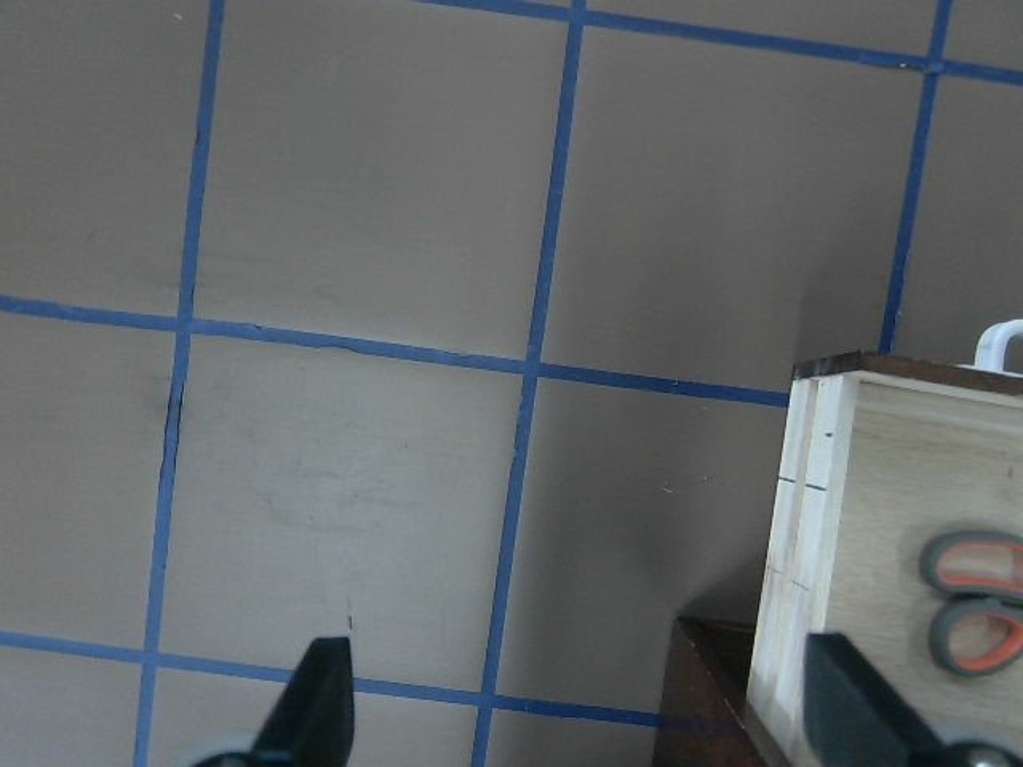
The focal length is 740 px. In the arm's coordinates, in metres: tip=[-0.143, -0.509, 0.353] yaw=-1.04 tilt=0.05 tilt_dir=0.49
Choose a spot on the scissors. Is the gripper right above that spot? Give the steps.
Scissors: pixel (975, 566)
Spot straight below the gripper: (533, 439)
Offset right in the image ≈ 0.238 m
Offset up in the image ≈ -0.057 m
Image right, in the arm's axes = (cos(yaw), sin(yaw)) = (cos(-1.04), sin(-1.04)) = (0.506, -0.862)
Image up, in the arm's axes = (-sin(yaw), cos(yaw)) = (0.862, 0.506)
Move = offset right × image right + offset up × image up = 0.238 × (0.506, -0.862) + (-0.057) × (0.862, 0.506) = (0.071, -0.234) m
Target = tip + move = (-0.143, -0.509) + (0.071, -0.234) = (-0.072, -0.743) m
Distance to move = √(0.071² + (-0.234)²) = 0.245 m
Lined up (within 0.02 m)? 0.245 ≥ 0.02, so no
